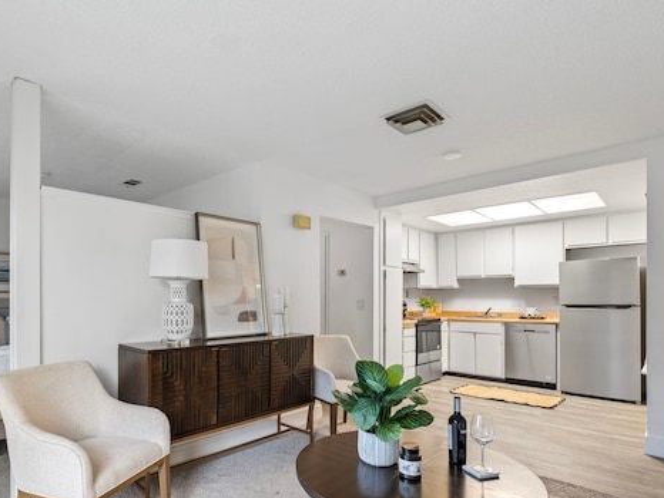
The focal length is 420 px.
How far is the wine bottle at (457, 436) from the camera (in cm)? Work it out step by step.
Edges: (457, 395), (457, 467)
Physical size: about 29.7 cm
Size in the image = 467 - 395 = 72 px
Depth = focal length * physical size / size in the image = 420 * 29.7 / 72 = 173.2 cm
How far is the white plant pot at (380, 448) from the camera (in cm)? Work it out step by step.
Edges: (356, 449), (399, 449)
Physical size: about 17.8 cm
Size in the image = 399 - 356 = 43 px
Depth = focal length * physical size / size in the image = 420 * 17.8 / 43 = 173.9 cm
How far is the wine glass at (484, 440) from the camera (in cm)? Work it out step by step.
Edges: (481, 413), (486, 475)
Physical size: about 24.5 cm
Size in the image = sqrt((486 - 481)^2 + (475 - 413)^2) = 62 px
Depth = focal length * physical size / size in the image = 420 * 24.5 / 62 = 166.0 cm
